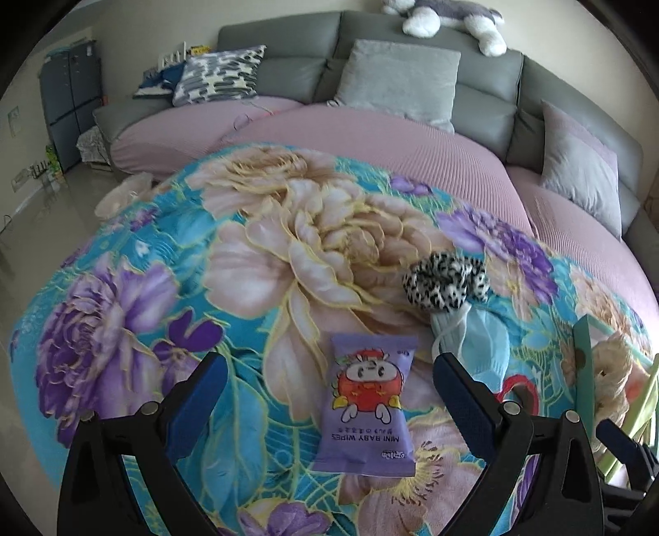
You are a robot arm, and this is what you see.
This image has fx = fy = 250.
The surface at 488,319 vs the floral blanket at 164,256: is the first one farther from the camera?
no
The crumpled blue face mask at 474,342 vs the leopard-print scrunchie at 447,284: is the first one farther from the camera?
no
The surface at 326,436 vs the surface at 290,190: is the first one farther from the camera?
no
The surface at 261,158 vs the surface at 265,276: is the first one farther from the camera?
yes
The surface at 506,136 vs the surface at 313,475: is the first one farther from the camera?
yes
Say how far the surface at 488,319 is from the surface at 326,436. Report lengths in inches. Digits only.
5.8
